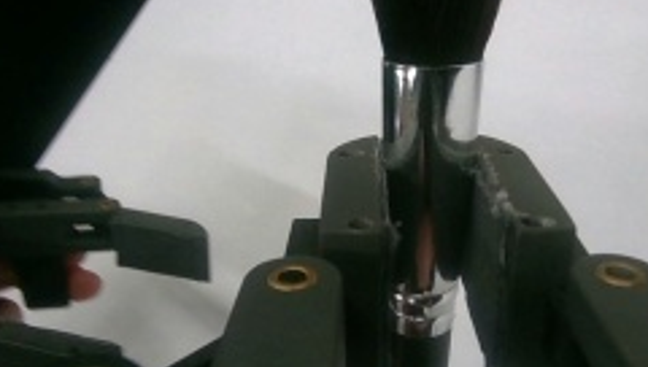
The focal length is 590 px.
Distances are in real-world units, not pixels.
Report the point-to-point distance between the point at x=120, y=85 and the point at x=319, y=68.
Best guess: 21.1 centimeters.
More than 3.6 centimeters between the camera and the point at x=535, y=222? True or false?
True.
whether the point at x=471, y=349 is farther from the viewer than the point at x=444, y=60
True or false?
True.
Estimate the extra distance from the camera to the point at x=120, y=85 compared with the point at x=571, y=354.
Estimated 40.5 centimeters.
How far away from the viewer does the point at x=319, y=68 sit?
33.8 centimeters or so.
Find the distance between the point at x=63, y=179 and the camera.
About 26.5 centimeters.
